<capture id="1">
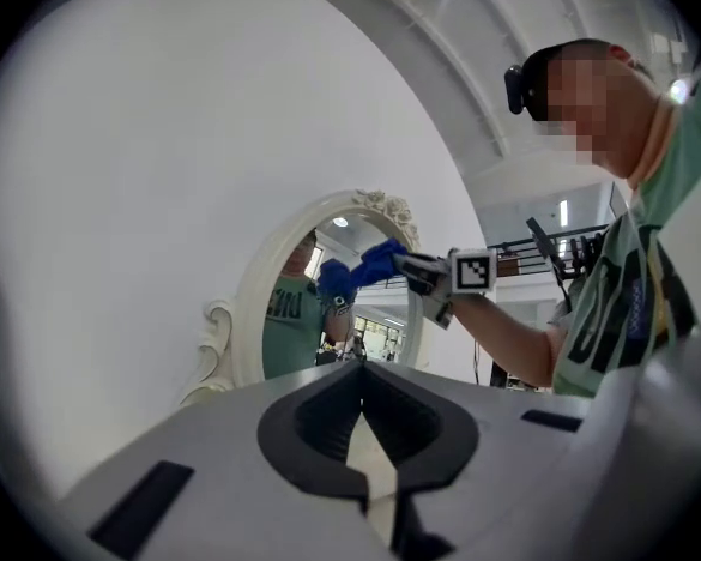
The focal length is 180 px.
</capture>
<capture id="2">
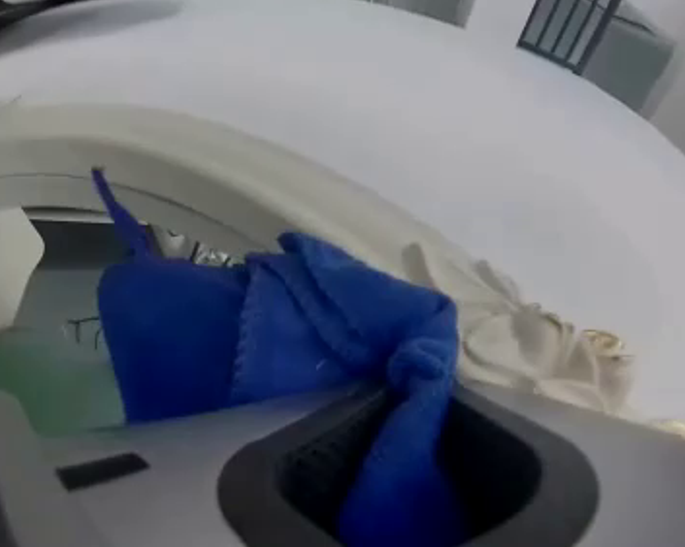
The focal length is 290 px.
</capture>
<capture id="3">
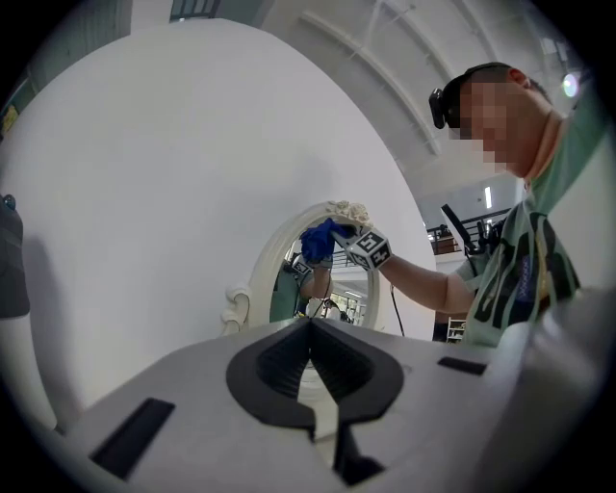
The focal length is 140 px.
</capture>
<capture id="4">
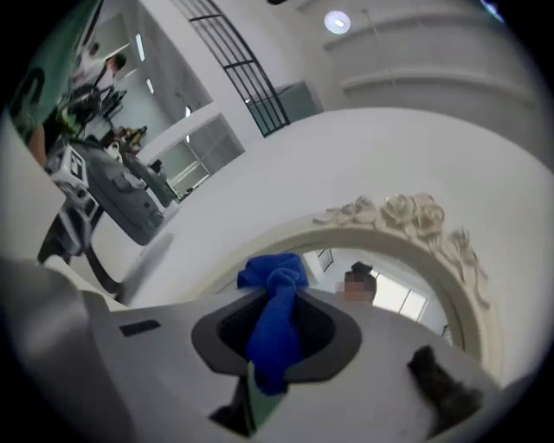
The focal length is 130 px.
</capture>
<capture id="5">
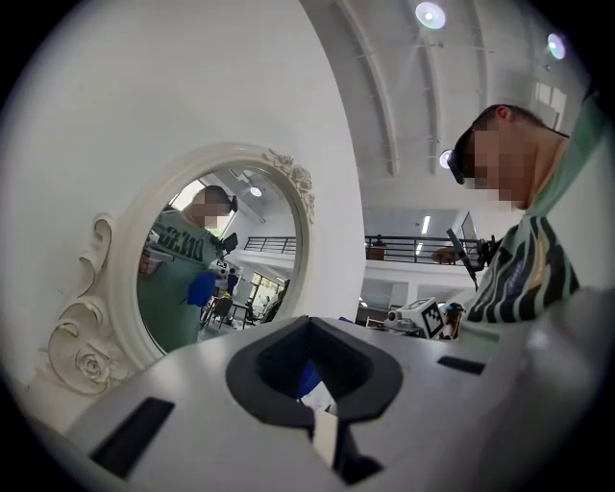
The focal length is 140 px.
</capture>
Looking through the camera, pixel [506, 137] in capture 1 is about 284 centimetres away.
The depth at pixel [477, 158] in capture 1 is 355 centimetres.
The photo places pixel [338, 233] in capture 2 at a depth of 13 centimetres.
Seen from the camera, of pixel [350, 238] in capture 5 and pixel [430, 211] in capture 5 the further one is pixel [430, 211] in capture 5.
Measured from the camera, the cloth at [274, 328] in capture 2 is 11 centimetres away.
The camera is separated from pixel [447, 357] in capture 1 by 68 centimetres.
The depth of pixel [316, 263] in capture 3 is 45 centimetres.
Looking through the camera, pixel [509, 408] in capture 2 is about 7 centimetres away.
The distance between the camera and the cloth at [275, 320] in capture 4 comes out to 7 centimetres.
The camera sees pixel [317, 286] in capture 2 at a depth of 12 centimetres.
